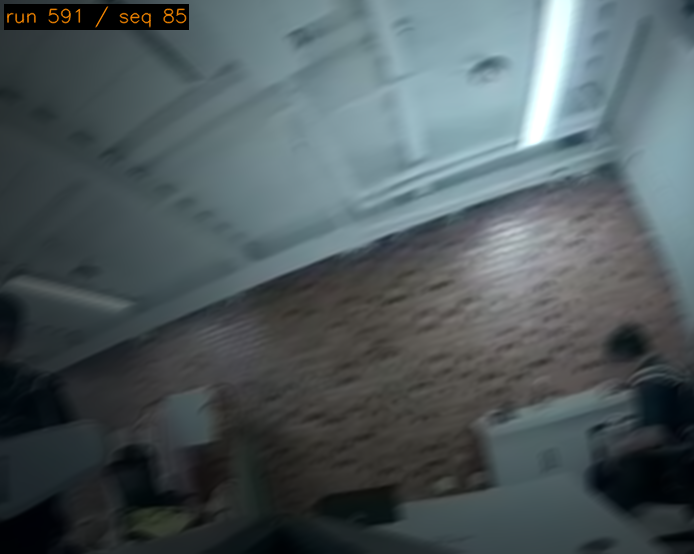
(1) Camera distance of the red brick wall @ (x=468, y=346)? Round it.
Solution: 2.5 m
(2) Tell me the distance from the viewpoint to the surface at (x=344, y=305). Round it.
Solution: 2.9 m
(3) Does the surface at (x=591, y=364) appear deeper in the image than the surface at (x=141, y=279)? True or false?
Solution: false
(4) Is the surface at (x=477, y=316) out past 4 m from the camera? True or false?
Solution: false
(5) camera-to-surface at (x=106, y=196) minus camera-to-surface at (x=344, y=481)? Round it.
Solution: -0.3 m
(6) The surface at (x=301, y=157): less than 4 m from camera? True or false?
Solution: true
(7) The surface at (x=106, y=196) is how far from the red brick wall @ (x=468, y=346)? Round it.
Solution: 2.8 m
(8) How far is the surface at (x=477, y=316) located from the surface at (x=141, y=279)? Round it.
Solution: 3.2 m
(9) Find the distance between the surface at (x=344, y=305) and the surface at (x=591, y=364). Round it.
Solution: 1.9 m
